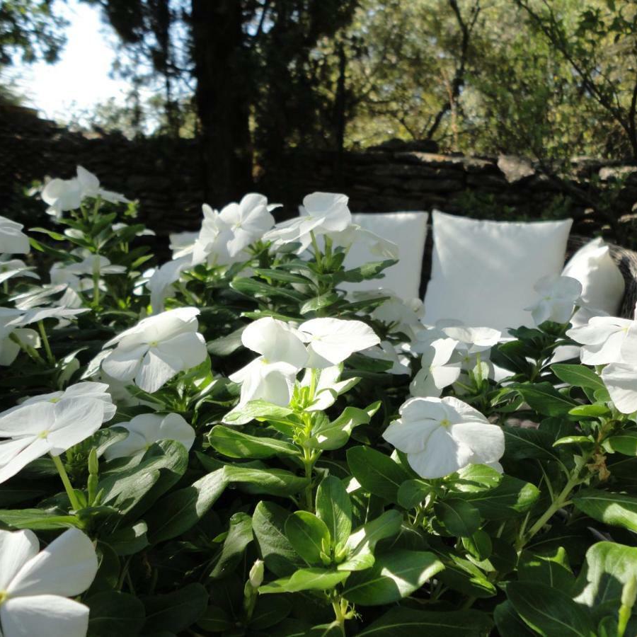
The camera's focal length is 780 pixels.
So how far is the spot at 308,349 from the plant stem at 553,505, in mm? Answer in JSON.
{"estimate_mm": 127}
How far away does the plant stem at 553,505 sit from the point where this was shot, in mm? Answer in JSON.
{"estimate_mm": 338}
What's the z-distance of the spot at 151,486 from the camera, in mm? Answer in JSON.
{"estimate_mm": 305}
